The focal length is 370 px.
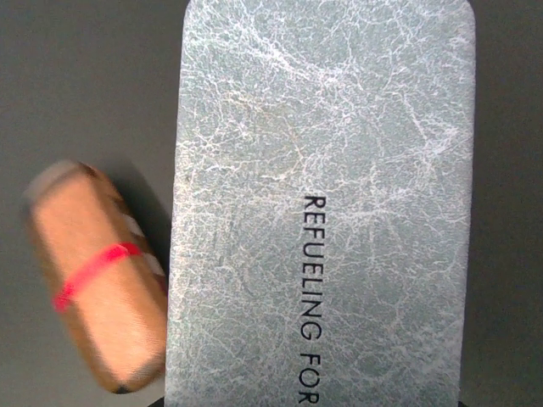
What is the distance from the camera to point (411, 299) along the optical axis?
0.069 meters

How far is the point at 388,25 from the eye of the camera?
71mm

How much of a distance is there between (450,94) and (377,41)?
18mm

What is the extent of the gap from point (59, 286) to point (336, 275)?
0.739 feet

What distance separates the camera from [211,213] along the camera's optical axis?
0.075 m

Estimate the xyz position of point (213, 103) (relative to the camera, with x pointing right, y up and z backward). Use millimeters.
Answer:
(-12, 21, -76)

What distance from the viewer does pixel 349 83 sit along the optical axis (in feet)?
0.235

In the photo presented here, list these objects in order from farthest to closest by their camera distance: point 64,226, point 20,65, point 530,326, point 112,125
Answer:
point 20,65 > point 112,125 > point 64,226 > point 530,326

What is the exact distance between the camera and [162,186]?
0.279 metres

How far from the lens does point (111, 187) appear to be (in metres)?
0.261

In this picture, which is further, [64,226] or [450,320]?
[64,226]

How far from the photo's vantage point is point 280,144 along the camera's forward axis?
73mm

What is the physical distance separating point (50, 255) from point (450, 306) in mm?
250

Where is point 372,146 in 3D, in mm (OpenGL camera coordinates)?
(20, 11, -70)

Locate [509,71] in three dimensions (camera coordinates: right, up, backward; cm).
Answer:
(15.4, 8.5, -22.6)

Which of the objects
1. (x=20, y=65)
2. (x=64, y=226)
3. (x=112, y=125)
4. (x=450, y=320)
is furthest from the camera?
(x=20, y=65)

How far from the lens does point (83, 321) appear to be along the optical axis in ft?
0.748

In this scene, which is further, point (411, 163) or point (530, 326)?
point (530, 326)

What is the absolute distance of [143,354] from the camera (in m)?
0.214

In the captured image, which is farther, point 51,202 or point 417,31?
point 51,202

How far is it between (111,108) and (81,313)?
0.169 metres

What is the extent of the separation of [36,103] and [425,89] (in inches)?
14.46

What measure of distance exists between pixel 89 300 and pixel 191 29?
0.200 m
